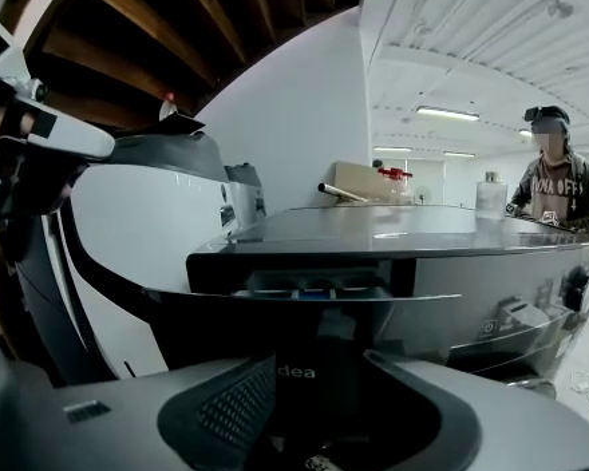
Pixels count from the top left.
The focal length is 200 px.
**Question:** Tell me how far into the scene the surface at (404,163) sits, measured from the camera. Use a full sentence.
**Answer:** The surface at (404,163) lies at roughly 213.4 inches from the camera.

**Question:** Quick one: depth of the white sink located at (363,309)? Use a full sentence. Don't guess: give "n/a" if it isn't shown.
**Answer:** n/a

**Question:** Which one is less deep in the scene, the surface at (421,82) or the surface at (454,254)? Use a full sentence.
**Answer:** From the camera's viewpoint, the closer of the surface at (421,82) and the surface at (454,254) is the surface at (454,254).

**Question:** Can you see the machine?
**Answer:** yes

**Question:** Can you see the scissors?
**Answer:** no

